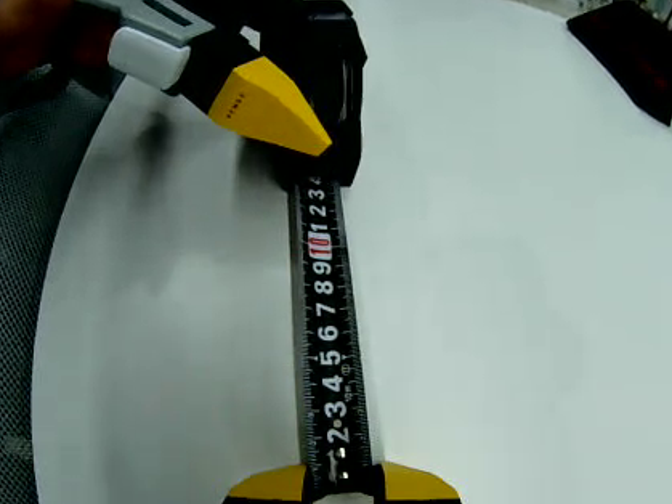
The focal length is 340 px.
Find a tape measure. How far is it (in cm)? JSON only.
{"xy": [334, 413], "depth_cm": 11.1}
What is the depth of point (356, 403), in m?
0.114
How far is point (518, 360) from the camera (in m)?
0.139
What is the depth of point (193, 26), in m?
0.097
